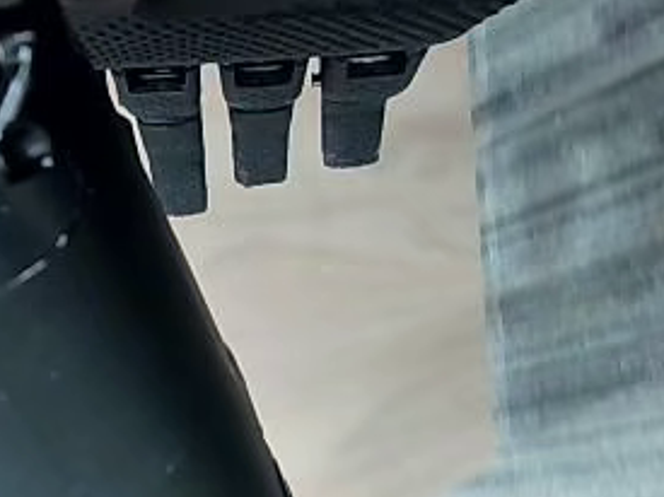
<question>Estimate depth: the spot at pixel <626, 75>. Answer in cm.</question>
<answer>66.3 centimetres</answer>
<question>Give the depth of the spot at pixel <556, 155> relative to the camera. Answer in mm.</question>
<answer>694 millimetres</answer>
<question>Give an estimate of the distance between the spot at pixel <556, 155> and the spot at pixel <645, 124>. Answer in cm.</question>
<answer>6.9 centimetres</answer>
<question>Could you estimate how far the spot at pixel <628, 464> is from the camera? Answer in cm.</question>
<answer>68.3 centimetres</answer>
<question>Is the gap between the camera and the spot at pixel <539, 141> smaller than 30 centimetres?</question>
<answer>No</answer>
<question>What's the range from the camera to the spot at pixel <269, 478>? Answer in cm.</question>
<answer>8.2 centimetres</answer>
